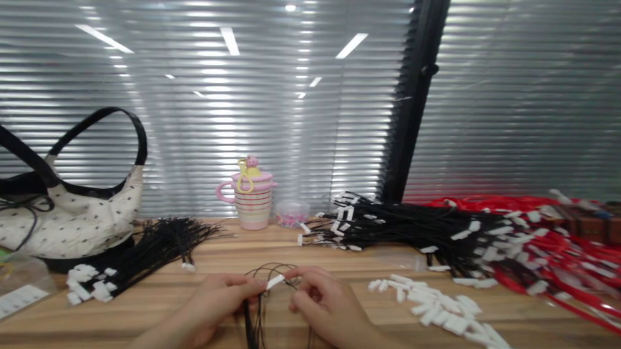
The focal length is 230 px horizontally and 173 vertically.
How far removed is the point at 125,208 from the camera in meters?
0.356

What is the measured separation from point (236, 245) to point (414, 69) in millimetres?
642

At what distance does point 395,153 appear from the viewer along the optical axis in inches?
24.83

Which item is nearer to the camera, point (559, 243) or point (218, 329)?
point (218, 329)

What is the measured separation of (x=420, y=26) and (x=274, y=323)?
2.554 feet

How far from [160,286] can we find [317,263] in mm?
255

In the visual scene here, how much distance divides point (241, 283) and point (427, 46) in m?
0.687

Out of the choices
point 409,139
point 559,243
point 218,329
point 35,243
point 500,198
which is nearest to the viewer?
point 218,329

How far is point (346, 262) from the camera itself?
0.404 meters

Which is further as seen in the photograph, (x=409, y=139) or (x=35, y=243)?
(x=409, y=139)

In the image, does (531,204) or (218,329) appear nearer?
(218,329)

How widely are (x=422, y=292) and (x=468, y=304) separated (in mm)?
52

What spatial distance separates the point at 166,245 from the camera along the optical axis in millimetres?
389

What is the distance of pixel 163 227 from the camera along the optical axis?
0.455 meters

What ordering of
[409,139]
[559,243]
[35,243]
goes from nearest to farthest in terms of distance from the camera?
[35,243] < [559,243] < [409,139]

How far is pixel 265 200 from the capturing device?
1.632 feet

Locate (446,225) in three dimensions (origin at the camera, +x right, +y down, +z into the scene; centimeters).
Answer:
(24.0, 12.5, 44.6)

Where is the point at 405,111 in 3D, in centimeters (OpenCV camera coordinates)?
(21.9, -19.8, 60.2)

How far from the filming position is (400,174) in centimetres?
61.9

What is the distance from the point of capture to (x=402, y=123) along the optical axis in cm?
61.1

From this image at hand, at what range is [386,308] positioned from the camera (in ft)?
0.976

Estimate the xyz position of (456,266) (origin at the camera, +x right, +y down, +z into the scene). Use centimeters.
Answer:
(23.2, 20.0, 39.6)

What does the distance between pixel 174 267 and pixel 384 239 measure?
0.384 meters
